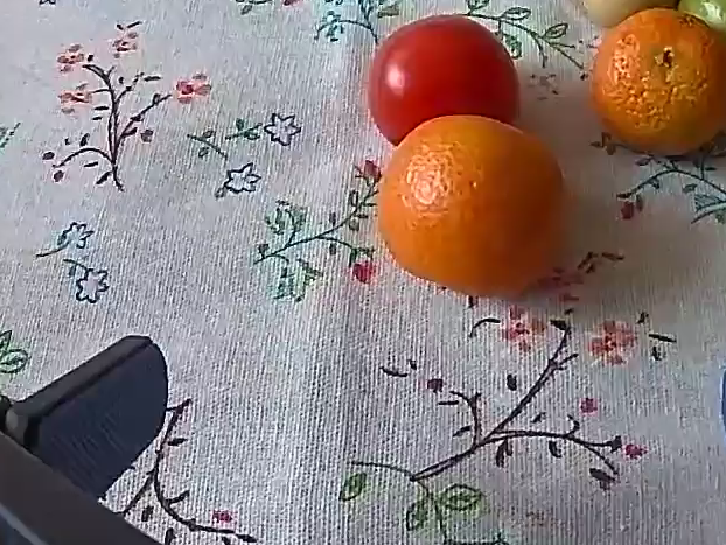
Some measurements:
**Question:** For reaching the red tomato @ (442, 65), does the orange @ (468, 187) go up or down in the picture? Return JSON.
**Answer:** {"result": "up"}

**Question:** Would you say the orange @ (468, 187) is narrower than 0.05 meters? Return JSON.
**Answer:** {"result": true}

